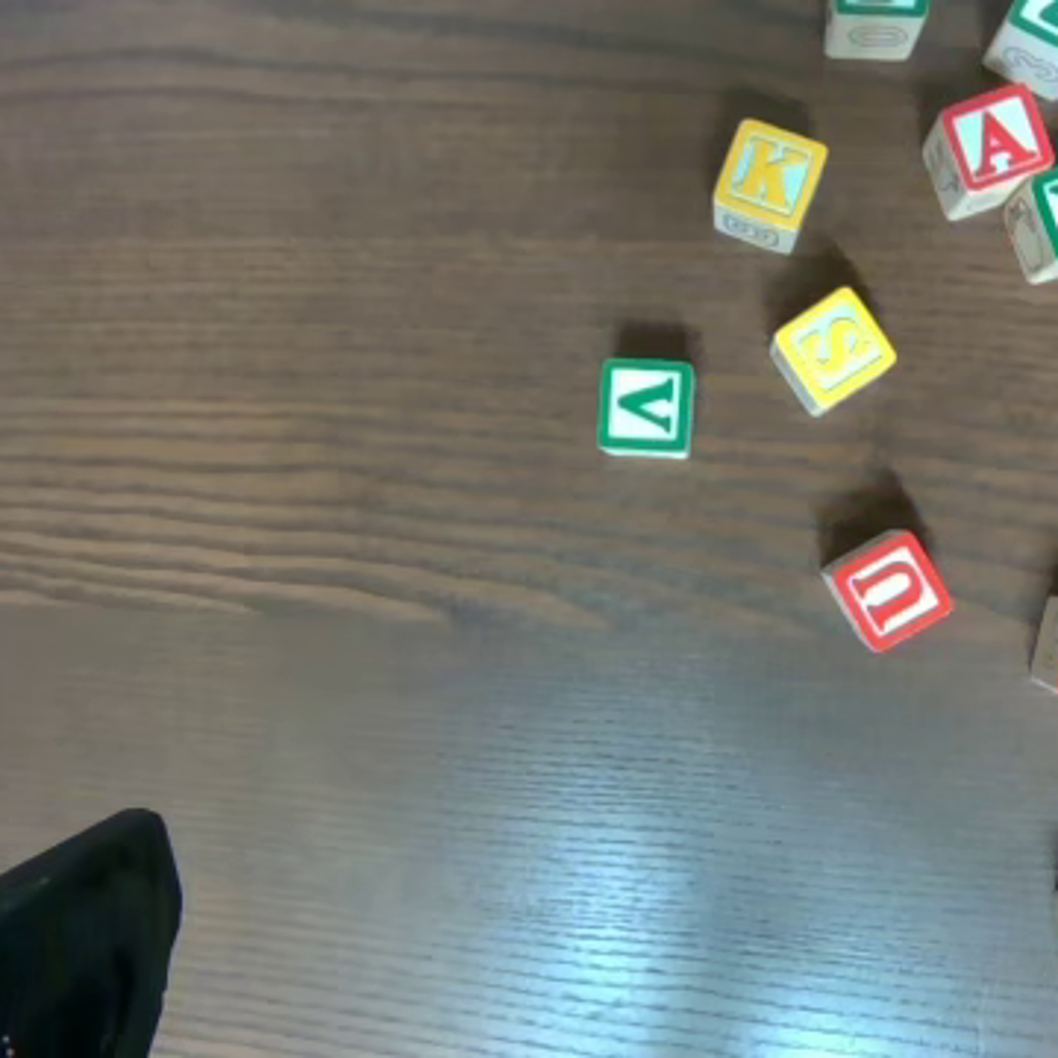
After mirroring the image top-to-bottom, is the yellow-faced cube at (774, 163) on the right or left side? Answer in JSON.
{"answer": "right"}

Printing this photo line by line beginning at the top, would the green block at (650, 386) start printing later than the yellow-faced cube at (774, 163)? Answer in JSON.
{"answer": "yes"}

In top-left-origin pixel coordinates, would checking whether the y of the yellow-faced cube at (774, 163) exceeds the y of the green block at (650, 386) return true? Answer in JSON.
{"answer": "no"}

